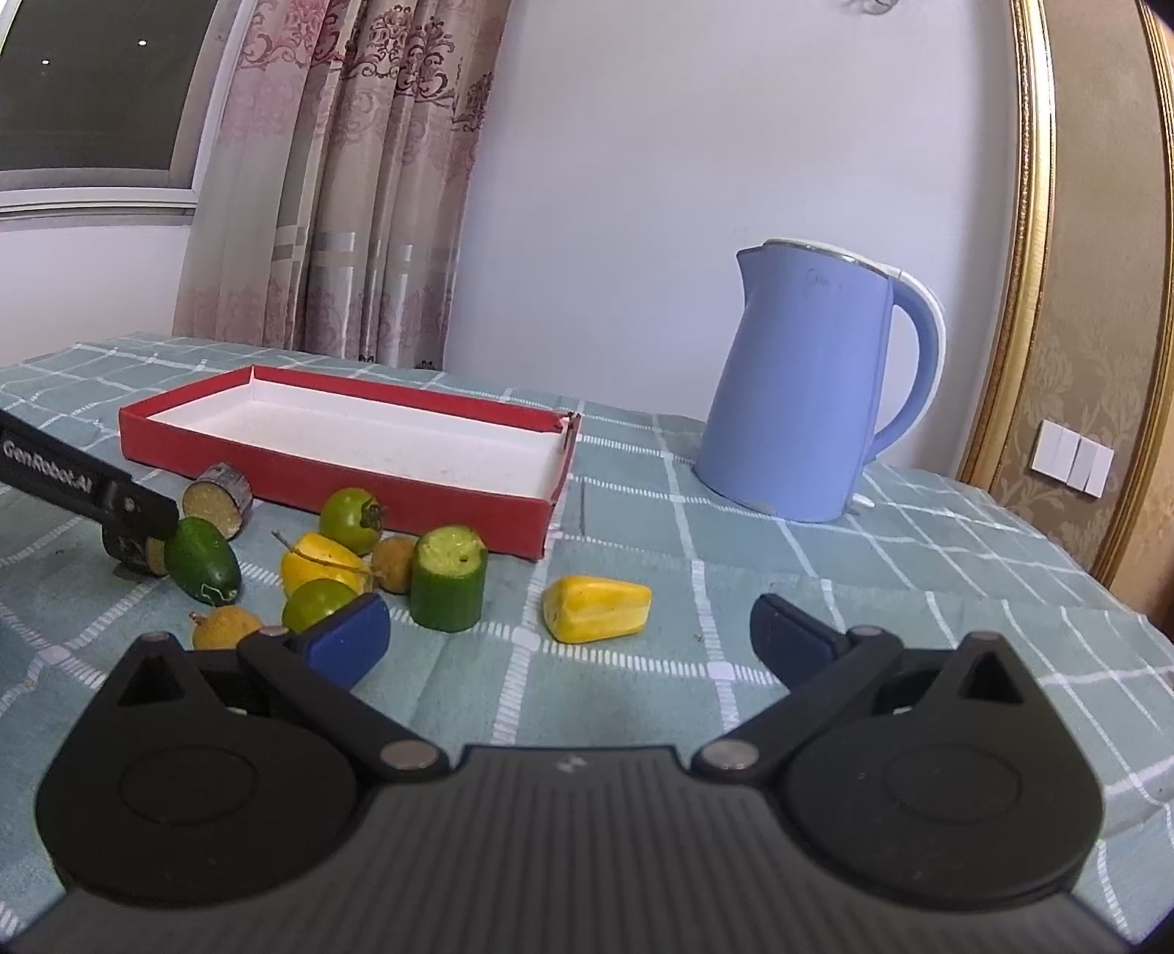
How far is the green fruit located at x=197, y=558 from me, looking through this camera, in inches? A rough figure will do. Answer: 8 inches or so.
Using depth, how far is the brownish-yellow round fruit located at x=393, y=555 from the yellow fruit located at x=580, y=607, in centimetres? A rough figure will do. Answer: About 9 centimetres, straight-line.
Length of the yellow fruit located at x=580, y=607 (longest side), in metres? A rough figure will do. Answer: About 0.05 metres.
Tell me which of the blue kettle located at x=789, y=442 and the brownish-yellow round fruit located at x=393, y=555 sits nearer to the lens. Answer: The brownish-yellow round fruit, by the look of it.
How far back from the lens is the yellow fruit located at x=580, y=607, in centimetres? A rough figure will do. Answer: The depth is 23 centimetres.
